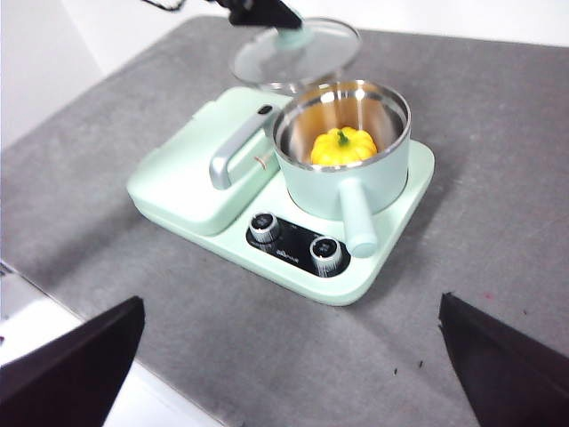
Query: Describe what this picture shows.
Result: A pale green two-part toy-like cooker sits on a dark grey surface, with a yellow pumpkin inside its open pot and a clear lid held up behind it by a black gripper.
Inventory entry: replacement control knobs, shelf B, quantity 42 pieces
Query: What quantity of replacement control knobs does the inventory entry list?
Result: 42 pieces
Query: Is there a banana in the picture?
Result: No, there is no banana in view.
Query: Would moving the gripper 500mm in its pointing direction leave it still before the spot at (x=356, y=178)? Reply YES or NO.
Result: NO.
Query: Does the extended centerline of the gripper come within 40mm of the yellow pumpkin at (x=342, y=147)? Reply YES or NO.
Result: NO.
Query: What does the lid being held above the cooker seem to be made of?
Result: Mostly clear glass
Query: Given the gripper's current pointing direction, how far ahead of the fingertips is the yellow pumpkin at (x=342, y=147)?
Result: Around 367mm forward.
